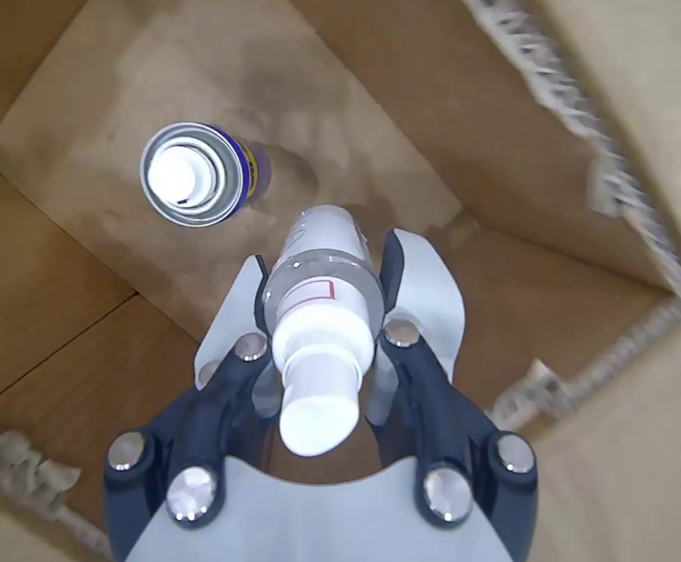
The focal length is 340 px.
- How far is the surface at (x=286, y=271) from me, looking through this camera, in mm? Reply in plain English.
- The depth is 99 mm.
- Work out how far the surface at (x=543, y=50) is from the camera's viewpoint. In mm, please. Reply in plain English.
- I'd estimate 80 mm.
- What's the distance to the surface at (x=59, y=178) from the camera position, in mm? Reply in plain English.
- About 226 mm.
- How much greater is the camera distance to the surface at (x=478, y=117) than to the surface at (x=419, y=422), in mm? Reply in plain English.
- 52 mm, approximately.
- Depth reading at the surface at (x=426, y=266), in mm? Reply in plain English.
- 106 mm.
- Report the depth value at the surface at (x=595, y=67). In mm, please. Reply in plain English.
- 81 mm, roughly.
